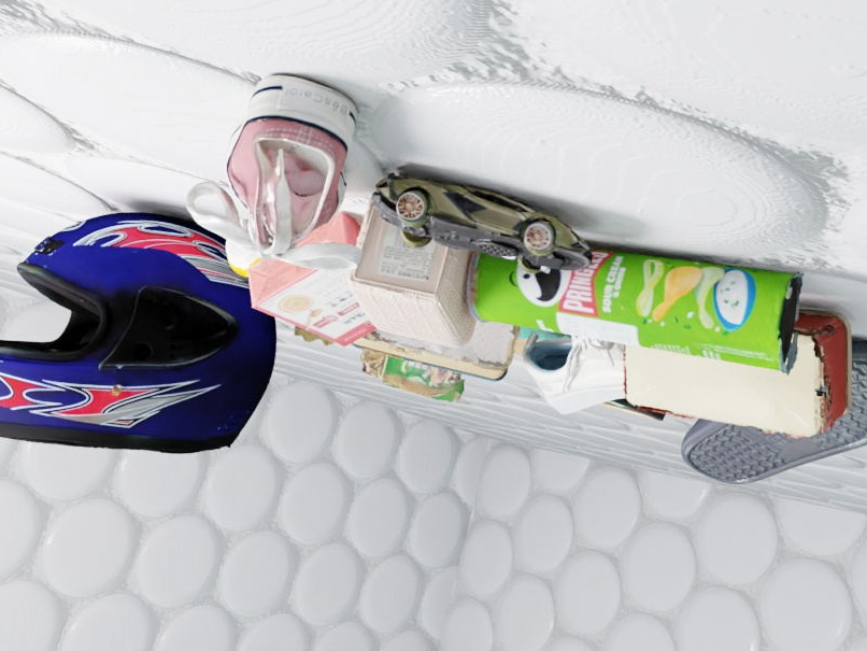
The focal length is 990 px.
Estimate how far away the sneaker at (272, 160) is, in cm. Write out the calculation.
Opposite edges: (289, 75), (290, 263)
Actual size across the view ~ 12.5 cm
Apparent size = sqrt((290 - 289)**2 + (263 - 75)**2) = 188 px
Distance = focal length * actual size / apparent size = 990 * 12.5 / 188 = 65.8 cm
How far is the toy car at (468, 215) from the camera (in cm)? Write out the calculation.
Opposite edges: (373, 205), (590, 249)
Actual size across the view ~ 15.3 cm
Apparent size = sqrt((590 - 373)**2 + (249 - 205)**2) = 221 px
Distance = focal length * actual size / apparent size = 990 * 15.3 / 221 = 68.5 cm
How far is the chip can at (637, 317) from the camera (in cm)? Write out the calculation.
Opposite edges: (471, 279), (794, 324)
Actual size across the view ~ 23.8 cm
Apparent size = sqrt((794 - 471)**2 + (324 - 279)**2) = 326 px
Distance = focal length * actual size / apparent size = 990 * 23.8 / 326 = 72.3 cm
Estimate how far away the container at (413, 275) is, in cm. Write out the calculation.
Opposite edges: (372, 204), (465, 344)
Actual size across the view ~ 13.1 cm
Apparent size = sqrt((465 - 372)**2 + (344 - 204)**2) = 168 px
Distance = focal length * actual size / apparent size = 990 * 13.1 / 168 = 77.2 cm
